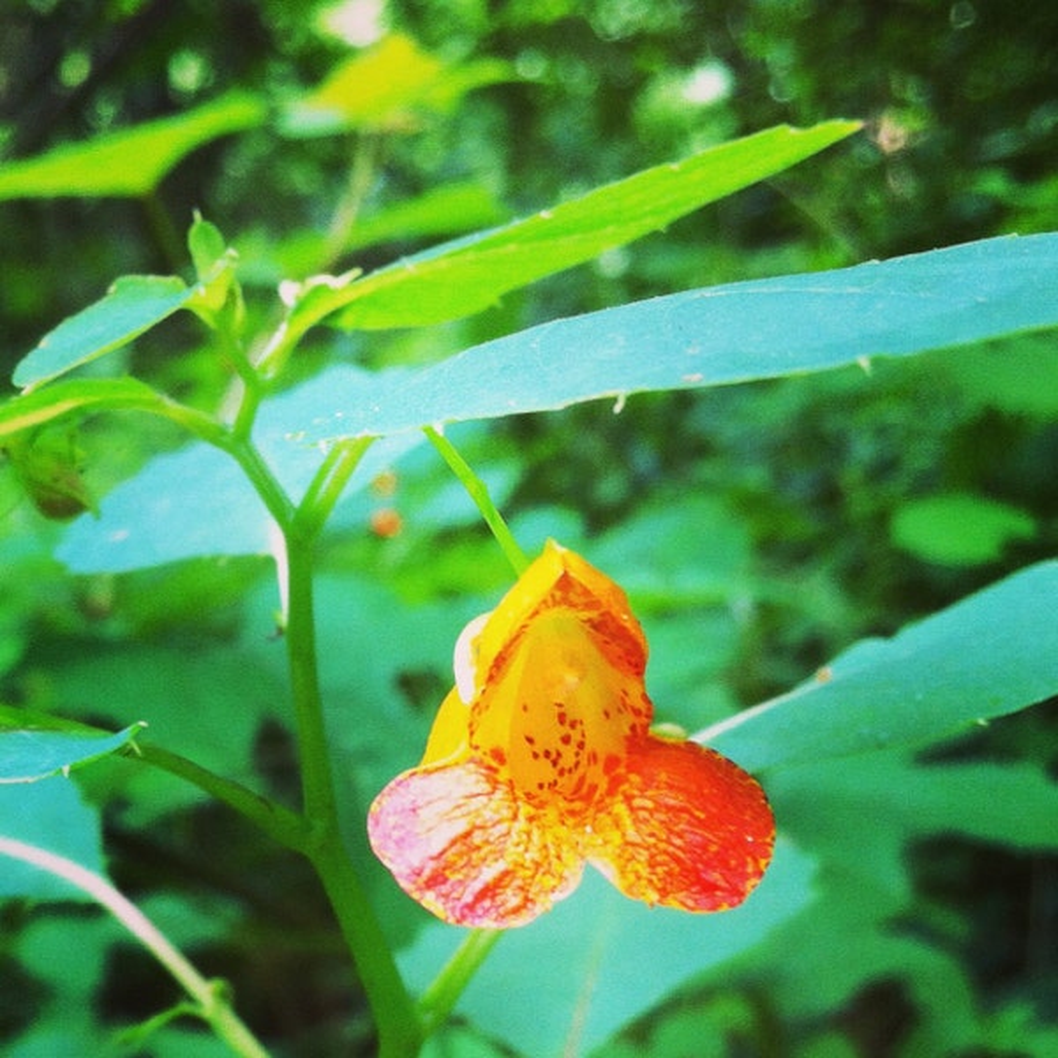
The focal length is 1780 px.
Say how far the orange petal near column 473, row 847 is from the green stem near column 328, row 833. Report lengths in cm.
1.1 cm
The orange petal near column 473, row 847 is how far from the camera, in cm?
9.8 cm
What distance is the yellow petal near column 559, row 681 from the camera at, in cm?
10.6 cm
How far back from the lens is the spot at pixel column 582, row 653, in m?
0.106 m
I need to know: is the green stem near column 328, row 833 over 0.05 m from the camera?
Yes
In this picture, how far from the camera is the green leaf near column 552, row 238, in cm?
10.1 cm
